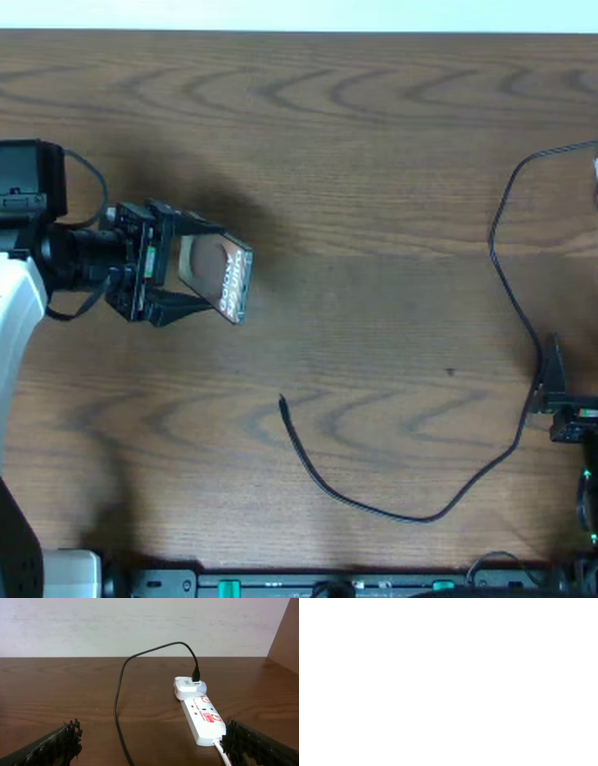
Operator: What's the forward offset of the socket near (200, 712) from the fingertips along the tool axis? In meters, please.
Robot: 0.186 metres.
Operator: left or right of the gripper, the socket near (200, 712)?
Robot: Right.
